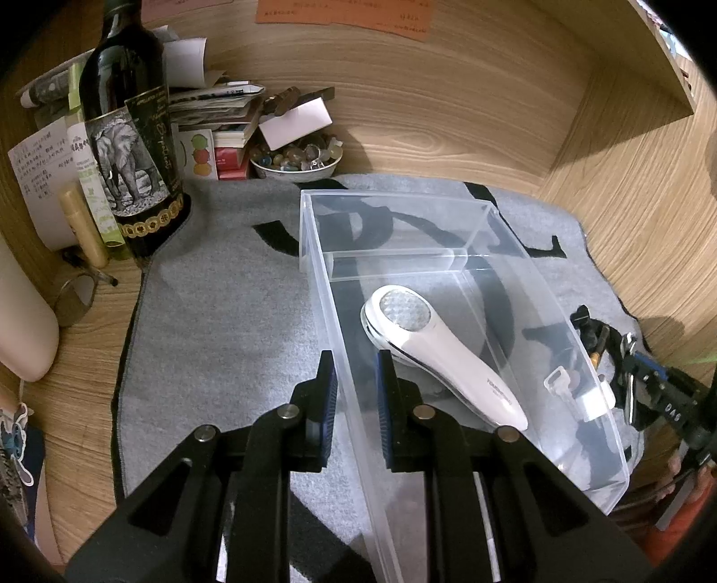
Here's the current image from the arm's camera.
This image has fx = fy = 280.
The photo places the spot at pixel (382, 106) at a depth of 305 mm.
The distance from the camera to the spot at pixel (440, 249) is 245 mm.
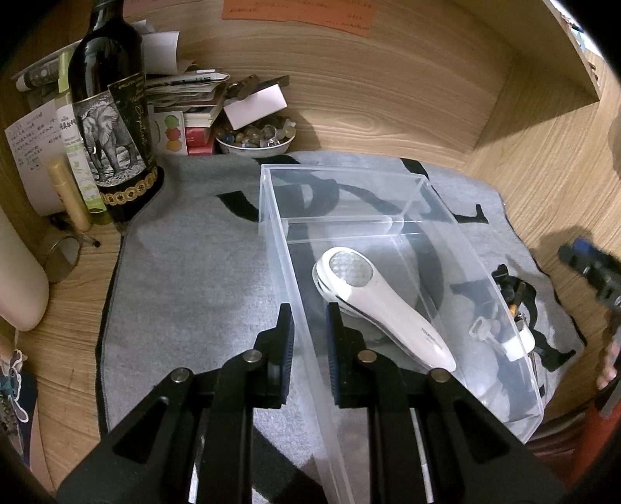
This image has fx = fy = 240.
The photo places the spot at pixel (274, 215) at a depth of 141 mm.
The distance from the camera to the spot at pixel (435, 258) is 204 mm.
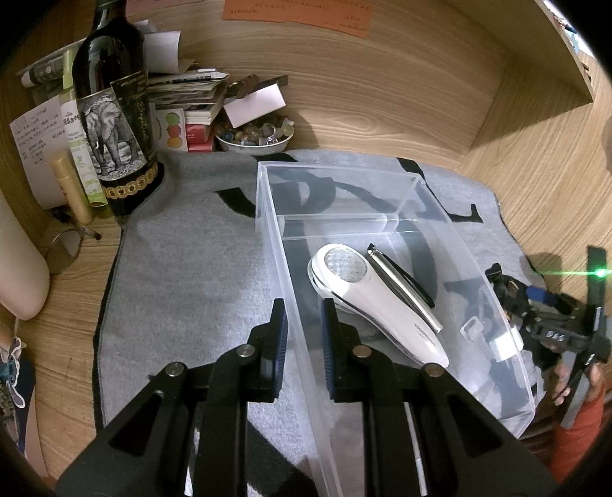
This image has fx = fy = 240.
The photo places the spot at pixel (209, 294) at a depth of 177 mm.
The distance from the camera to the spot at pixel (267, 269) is 199 mm.
